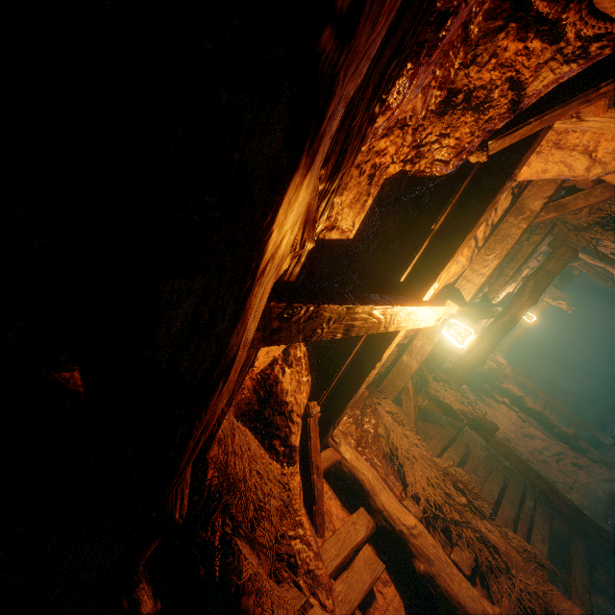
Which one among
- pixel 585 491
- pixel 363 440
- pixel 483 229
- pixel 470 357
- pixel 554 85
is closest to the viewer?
pixel 554 85

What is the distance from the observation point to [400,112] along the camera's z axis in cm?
179

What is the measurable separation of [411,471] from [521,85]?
13.9 ft

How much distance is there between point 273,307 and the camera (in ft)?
4.59

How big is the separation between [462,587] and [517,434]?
6.56 metres

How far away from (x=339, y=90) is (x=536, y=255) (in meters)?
9.69

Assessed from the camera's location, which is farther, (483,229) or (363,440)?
(363,440)

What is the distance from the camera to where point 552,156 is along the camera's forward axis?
3082 millimetres

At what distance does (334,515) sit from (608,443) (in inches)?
431

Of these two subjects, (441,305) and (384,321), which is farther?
(441,305)

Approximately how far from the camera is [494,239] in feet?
13.1

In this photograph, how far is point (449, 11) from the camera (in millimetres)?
1214

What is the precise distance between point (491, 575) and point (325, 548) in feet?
7.30

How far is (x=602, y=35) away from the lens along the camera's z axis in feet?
4.83

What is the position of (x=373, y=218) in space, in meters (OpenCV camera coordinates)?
(0.53, -0.71, 2.47)

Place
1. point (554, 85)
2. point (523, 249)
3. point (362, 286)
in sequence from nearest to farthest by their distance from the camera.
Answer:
point (554, 85) → point (362, 286) → point (523, 249)

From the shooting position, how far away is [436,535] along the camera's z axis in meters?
3.97

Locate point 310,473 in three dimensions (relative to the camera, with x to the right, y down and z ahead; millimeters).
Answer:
(34, 1688, 3131)

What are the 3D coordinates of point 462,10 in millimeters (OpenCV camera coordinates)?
(627, -1201, 1242)

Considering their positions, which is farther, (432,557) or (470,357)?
(470,357)

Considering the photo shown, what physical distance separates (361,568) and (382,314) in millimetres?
2539

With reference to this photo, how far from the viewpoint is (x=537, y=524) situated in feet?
15.9

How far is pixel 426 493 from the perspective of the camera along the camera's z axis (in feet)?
13.0
